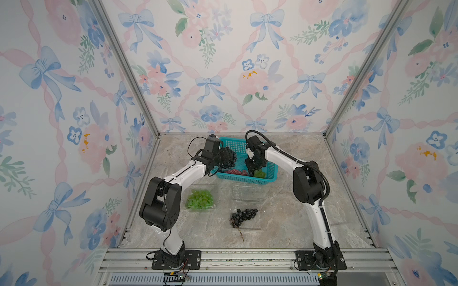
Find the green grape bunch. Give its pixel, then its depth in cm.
(198, 199), 86.2 cm
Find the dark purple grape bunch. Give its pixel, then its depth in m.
(237, 218), 0.830 m
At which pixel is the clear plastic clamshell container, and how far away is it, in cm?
(197, 197), 87.1 cm
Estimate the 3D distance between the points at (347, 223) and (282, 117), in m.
0.688
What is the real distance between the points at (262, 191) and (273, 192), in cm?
6.2
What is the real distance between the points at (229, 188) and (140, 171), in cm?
55.0
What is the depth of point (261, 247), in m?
0.795
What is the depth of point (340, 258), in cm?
76.0
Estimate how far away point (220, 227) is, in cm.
84.5
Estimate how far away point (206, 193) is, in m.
0.884
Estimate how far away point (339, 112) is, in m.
1.095
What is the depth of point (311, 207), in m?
0.619
